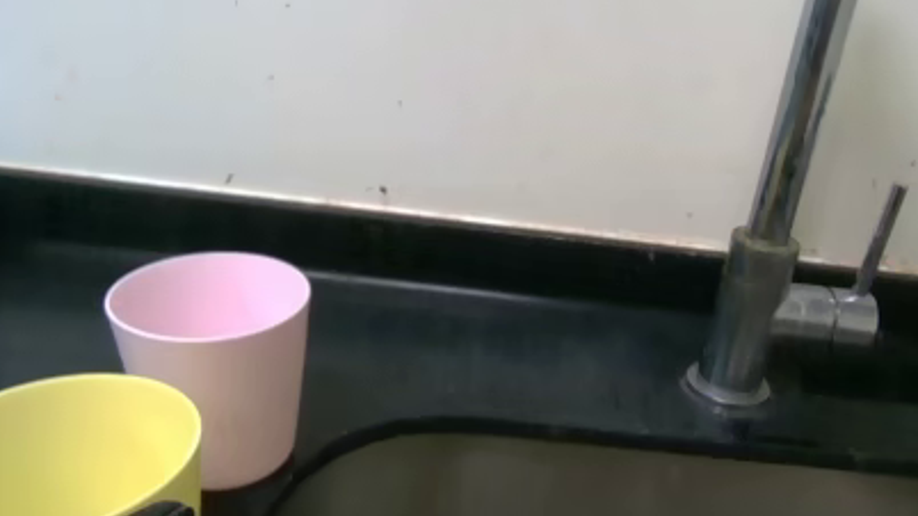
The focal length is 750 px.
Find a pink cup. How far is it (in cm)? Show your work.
Pixel: (208, 307)
Edges: (207, 254), (207, 487)
Size in pixels = 487 - 254 = 233 px
True size: about 10.1 cm
Depth = focal length * true size / size in pixels = 750 * 10.1 / 233 = 32.5 cm
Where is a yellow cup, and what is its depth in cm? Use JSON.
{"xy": [35, 464], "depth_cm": 24.7}
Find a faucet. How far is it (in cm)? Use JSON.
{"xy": [766, 307], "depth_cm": 41.5}
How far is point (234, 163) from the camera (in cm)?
53.4
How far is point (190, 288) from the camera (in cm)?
32.9
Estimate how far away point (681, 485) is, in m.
0.34
